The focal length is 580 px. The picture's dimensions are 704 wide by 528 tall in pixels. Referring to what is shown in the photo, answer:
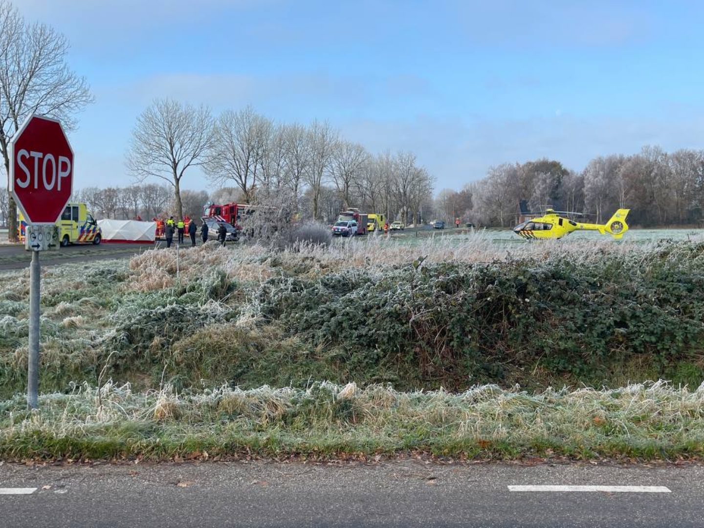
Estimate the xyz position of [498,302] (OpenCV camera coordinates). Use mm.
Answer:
(2153, 562, 8570)

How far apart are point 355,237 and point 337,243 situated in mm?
793

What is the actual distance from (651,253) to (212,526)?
11.1m

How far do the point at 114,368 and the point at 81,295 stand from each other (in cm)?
485

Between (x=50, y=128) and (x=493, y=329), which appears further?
(x=493, y=329)

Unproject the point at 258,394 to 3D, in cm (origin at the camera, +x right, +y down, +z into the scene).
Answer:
(-87, 121, 544)

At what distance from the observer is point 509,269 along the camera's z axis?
899 cm

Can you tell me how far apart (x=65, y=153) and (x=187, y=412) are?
2.41 metres

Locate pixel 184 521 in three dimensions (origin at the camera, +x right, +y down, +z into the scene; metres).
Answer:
(-0.97, 1.49, 3.39)

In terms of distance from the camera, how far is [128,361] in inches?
313

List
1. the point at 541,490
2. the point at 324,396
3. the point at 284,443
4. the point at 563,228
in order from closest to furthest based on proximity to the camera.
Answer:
the point at 541,490
the point at 284,443
the point at 324,396
the point at 563,228

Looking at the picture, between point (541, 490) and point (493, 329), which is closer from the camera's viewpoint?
point (541, 490)

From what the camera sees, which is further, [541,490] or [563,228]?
[563,228]

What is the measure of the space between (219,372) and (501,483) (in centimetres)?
465

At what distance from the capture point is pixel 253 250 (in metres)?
17.3

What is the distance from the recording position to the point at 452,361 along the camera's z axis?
7.96m

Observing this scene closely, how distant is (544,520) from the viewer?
3.38 meters

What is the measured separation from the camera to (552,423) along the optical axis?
481cm

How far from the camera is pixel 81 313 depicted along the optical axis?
10672 mm

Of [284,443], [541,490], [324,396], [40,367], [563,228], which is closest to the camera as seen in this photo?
[541,490]

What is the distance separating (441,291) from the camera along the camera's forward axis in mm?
8609

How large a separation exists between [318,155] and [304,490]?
7320 centimetres

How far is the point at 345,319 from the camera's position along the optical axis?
27.7ft
